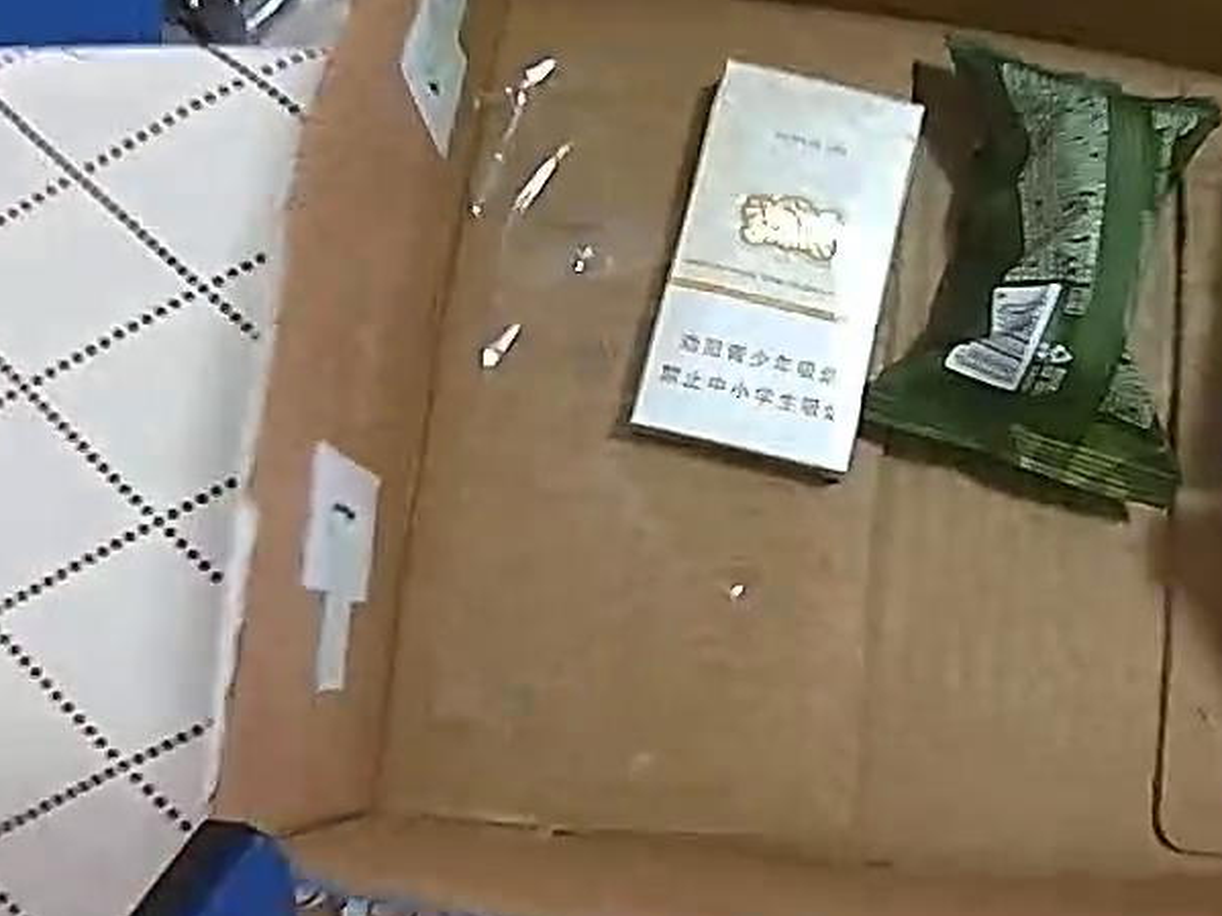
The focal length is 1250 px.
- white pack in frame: Yes.
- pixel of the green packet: x=1041, y=290
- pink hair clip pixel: Can't see any pink hair clip.
